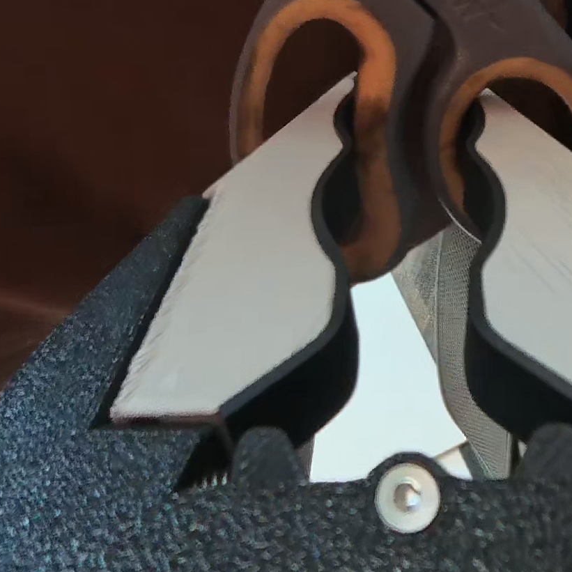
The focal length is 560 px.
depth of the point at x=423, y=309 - 74.6 in
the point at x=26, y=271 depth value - 7.2 in
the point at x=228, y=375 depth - 2.9 in
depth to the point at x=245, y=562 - 2.2 in
